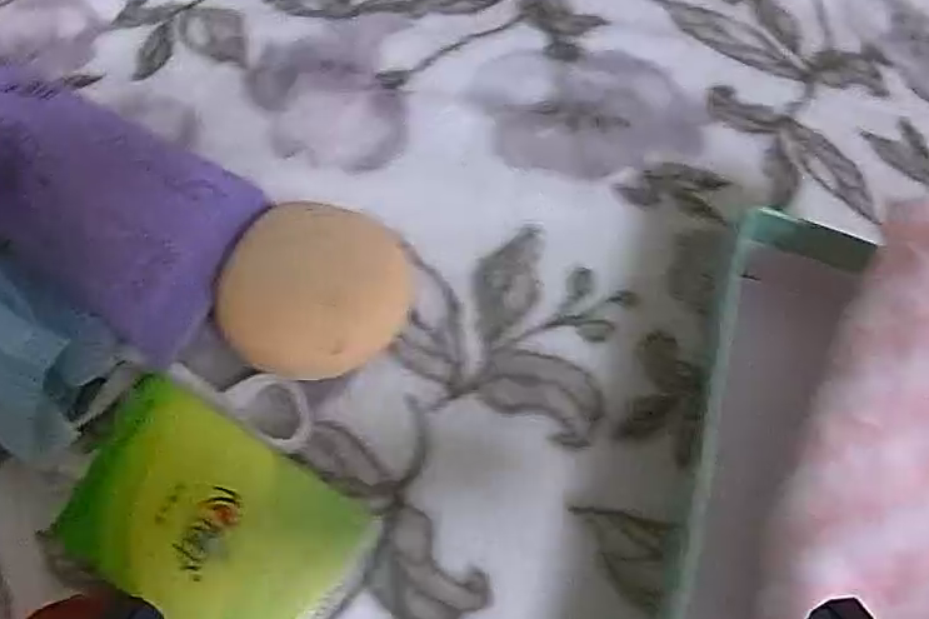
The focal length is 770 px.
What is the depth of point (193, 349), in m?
0.196
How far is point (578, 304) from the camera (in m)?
0.209
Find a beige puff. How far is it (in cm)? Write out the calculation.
Position in the image: (315, 308)
Edge pixels: (221, 272), (408, 315)
Size in the image = √((408 - 221)² + (315 - 272)²) = 192 px
Actual size ≈ 5.0 cm
Depth = focal length × actual size / size in the image = 770 × 5.0 / 192 = 20.1 cm
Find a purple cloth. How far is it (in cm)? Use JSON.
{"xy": [84, 218], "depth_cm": 17.2}
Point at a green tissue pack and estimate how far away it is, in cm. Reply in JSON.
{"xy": [215, 530], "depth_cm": 15.7}
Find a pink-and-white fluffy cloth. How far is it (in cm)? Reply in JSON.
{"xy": [922, 530], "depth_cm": 14.8}
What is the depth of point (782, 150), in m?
0.236
